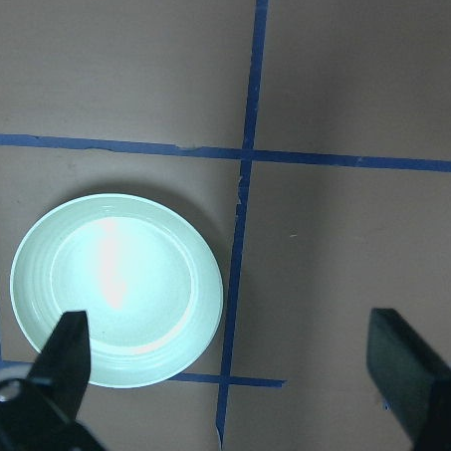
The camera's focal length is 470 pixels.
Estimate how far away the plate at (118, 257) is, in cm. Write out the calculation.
Actual size ≈ 19.4 cm
Edges: (27, 234), (209, 343)
Size in the image = √((209 − 27)² + (343 − 234)²) = 212 px
Depth = focal length × actual size ÷ size in the image = 470 × 19.4 ÷ 212 = 43.0 cm
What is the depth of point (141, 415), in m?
0.498
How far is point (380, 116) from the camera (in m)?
0.399
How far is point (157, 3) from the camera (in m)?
0.379
